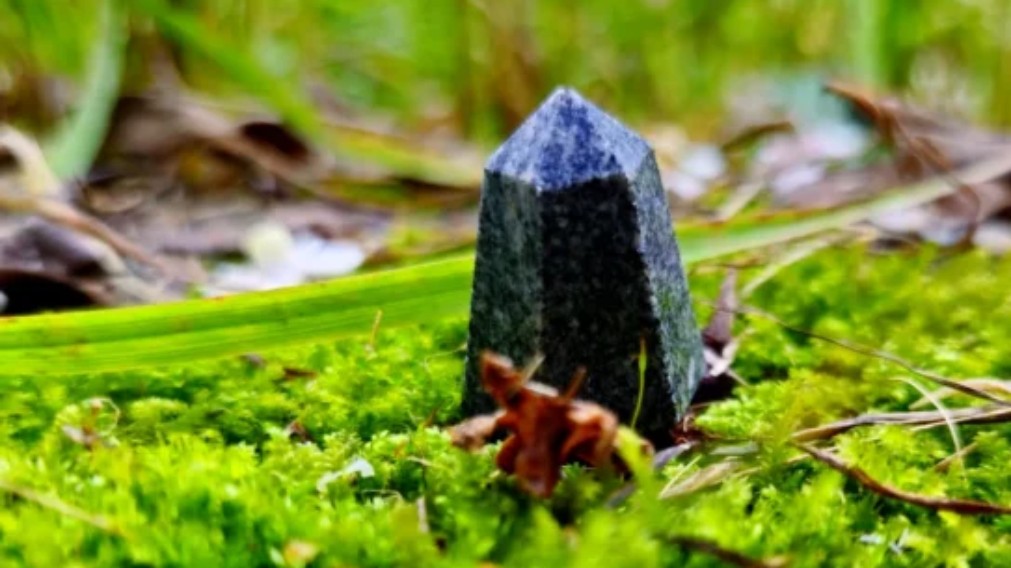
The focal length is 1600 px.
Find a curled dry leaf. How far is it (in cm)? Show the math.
Position in the image: (539, 427)
Opposite edges: (471, 418), (615, 459)
Apparent span = √((615 - 471)² + (459 - 418)²) = 150 px
Actual span ≈ 2.1 cm
Distance = focal length · actual span / apparent span = 1600 · 2.1 / 150 = 22.4 cm
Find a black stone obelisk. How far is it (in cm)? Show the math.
Position in the image: (583, 267)
Opposite edges: (542, 107), (643, 431)
Apparent span = √((643 - 542)² + (431 - 107)²) = 339 px
Actual span ≈ 5.2 cm
Distance = focal length · actual span / apparent span = 1600 · 5.2 / 339 = 24.5 cm
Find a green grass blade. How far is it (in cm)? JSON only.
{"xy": [94, 97], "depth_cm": 38.2}
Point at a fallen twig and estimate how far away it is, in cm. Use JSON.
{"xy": [950, 501], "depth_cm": 22.5}
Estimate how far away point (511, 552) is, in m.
0.217
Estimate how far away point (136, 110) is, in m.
0.414
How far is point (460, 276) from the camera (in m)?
0.276
